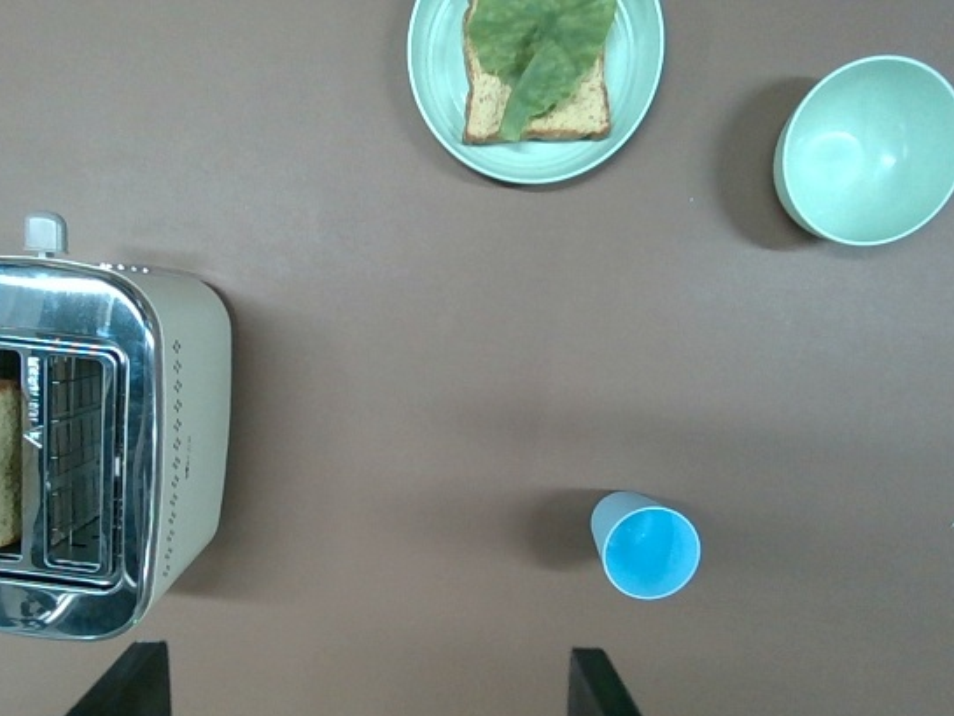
**Question:** How wide is the blue cup @ (x=646, y=541), for grasping purposes?
**Answer:** About 7.6cm

